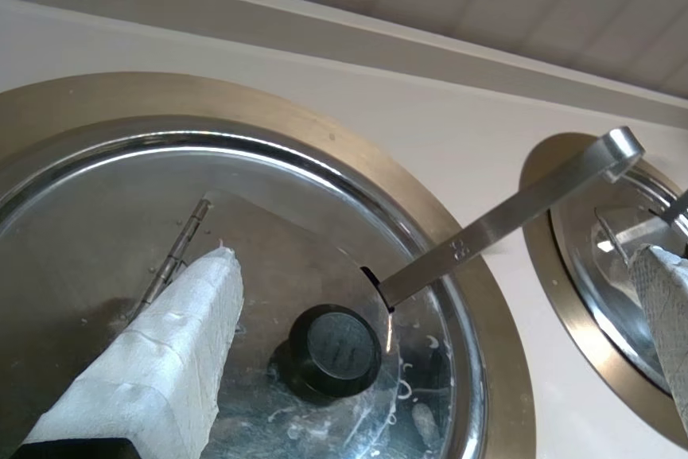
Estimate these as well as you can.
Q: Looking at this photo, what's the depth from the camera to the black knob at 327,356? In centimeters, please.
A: About 22.1 cm
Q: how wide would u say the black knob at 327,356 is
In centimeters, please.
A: About 4.3 cm
